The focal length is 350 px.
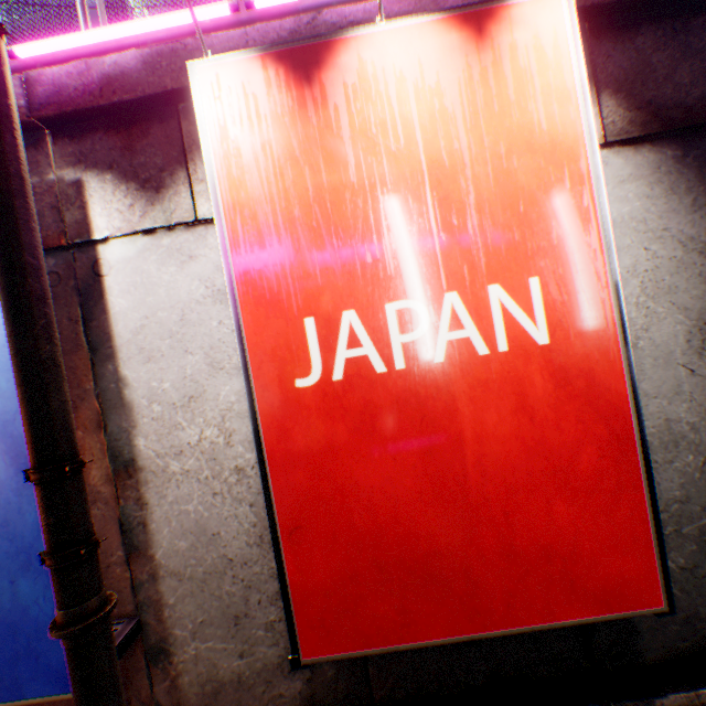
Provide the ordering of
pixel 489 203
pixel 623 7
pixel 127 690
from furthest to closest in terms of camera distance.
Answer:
pixel 127 690
pixel 623 7
pixel 489 203

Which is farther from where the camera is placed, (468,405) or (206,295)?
(206,295)

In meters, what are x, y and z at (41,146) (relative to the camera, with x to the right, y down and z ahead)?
(-2.81, -1.87, 3.19)

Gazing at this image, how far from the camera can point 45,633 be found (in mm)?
2596

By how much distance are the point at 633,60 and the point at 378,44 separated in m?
2.31

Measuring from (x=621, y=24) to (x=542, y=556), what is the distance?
4.37 metres

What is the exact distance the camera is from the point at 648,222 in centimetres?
306

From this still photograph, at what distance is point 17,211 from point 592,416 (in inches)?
142

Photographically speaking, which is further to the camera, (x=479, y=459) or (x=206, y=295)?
(x=206, y=295)

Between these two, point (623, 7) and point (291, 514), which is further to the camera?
point (623, 7)

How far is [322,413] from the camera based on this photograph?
98.7 inches

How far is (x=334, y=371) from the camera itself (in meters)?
2.50

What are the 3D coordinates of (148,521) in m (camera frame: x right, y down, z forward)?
(-1.88, 1.55, 3.25)

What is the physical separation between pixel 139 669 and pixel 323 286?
392 centimetres

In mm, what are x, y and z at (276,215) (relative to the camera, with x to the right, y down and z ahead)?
(-541, -970, 2492)

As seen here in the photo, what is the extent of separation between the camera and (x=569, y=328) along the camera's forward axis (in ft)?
8.01

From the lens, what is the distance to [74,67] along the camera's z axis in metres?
2.99

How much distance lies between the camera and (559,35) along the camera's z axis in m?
2.41

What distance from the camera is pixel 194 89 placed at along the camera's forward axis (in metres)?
2.52

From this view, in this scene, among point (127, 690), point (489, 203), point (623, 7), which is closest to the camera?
point (489, 203)

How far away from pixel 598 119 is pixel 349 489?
12.1 ft

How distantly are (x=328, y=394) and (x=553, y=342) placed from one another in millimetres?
1607

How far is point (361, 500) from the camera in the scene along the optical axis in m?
2.51
